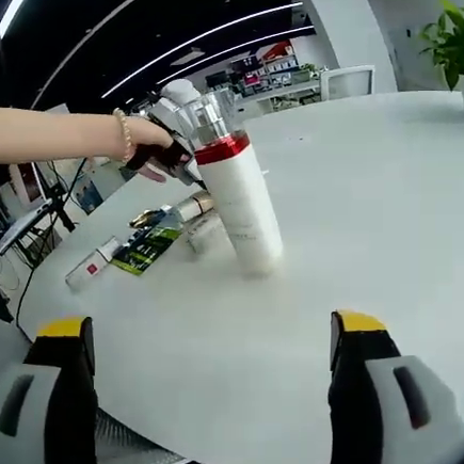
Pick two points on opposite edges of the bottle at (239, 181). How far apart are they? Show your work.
Actual size: about 4.1 cm
Edge pixels: (211, 193), (260, 174)
Size in pixels = sqrt((260 - 211)^2 + (193 - 174)^2) = 53 px
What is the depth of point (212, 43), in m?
4.29
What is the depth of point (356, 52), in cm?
151.8
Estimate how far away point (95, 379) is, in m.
0.16
